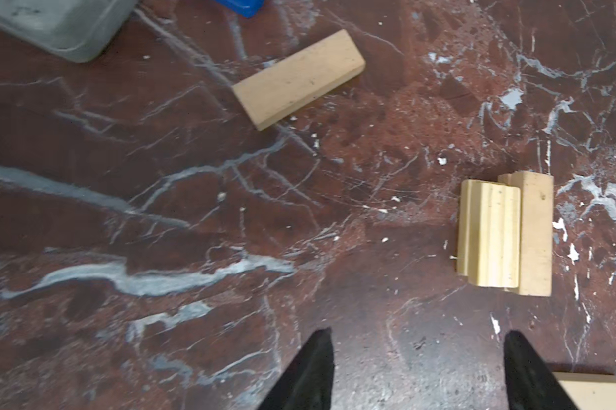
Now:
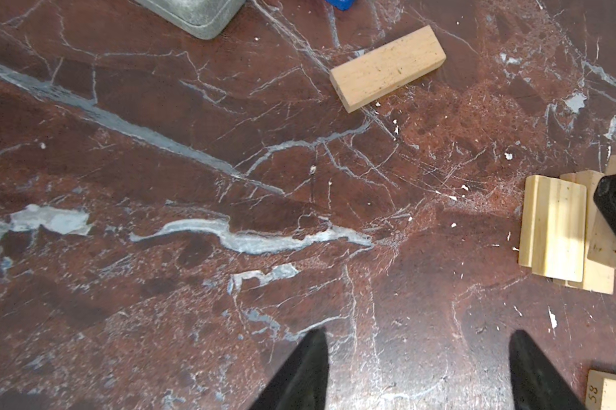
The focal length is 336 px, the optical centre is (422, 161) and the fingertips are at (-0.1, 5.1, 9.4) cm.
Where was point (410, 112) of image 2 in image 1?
[331, 124]
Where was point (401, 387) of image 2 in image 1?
out of view
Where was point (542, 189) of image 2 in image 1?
[475, 195]
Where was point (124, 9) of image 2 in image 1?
out of view
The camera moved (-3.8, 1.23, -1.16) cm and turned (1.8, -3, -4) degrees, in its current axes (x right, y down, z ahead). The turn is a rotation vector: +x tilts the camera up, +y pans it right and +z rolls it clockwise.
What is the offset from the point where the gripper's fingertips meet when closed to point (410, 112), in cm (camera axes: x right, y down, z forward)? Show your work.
Same point in image 1: (331, 124)
Lens distortion: small
Corrected for the turn = (331, 124) rotated by (-1.8, 3, 4) degrees = (352, 129)
Shift in x = 352 - 410 = -58 px
Pixels from centre = 352 - 422 = -70 px
Depth = (focal length * move right - pixels from centre * move ahead) / shift = (336 * (-3.8) - (-70) * (-1.16)) / (-58) = (-1276.8 - 81.2) / (-58) = -1358 / (-58) = 23.4 cm
Right of the camera ≈ -0.8 cm
Down from the camera ≈ -3.2 cm
Offset = (right, down, depth) - fingertips = (-0.8, -3.2, 23.4) - (-0.1, 5.1, 9.4) = (-0.7, -8.3, 14.0) cm
Would the fingertips close on that exact spot? no
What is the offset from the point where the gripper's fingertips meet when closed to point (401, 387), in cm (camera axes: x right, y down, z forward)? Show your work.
Same point in image 1: out of view, so can't triangulate
Depth ≈ 20.4 cm
Right of the camera ≈ -1.3 cm
Down from the camera ≈ 12.9 cm
Offset = (right, down, depth) - fingertips = (-1.3, 12.9, 20.4) - (-0.1, 5.1, 9.4) = (-1.2, 7.8, 11.0) cm
Would the fingertips close on that exact spot? no
